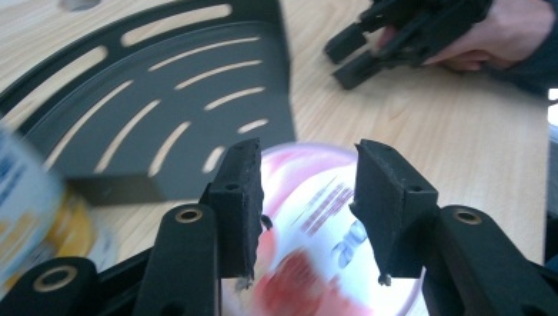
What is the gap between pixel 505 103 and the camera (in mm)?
291

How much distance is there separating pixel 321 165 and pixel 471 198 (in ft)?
0.475

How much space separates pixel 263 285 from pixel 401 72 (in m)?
0.268

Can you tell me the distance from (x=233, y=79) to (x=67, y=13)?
0.230 metres

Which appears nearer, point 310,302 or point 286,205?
point 310,302

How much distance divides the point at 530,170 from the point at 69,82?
1.300 feet

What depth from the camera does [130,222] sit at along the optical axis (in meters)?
0.210

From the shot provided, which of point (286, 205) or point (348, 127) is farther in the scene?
point (348, 127)

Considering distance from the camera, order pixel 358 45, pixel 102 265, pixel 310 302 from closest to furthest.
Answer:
pixel 310 302
pixel 102 265
pixel 358 45

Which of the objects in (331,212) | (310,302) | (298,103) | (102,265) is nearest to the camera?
(310,302)

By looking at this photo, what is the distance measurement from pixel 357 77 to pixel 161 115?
6.90 inches

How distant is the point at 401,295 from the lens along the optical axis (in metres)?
0.123

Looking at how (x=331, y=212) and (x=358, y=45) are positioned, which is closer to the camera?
(x=331, y=212)

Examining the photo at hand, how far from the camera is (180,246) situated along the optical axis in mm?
61

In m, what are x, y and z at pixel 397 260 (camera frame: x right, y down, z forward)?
(0.031, 0.027, 0.080)

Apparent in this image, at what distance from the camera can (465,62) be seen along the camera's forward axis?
0.293 metres

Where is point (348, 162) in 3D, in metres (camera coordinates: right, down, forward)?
(0.036, 0.002, 0.159)

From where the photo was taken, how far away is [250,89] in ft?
0.949

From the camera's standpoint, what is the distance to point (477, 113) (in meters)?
0.281

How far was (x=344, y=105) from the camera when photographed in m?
0.282

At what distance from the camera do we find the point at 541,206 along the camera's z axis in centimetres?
22.8

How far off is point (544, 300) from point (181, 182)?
21.3 centimetres

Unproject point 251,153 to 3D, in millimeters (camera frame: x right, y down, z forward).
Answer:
(-8, -1, 95)
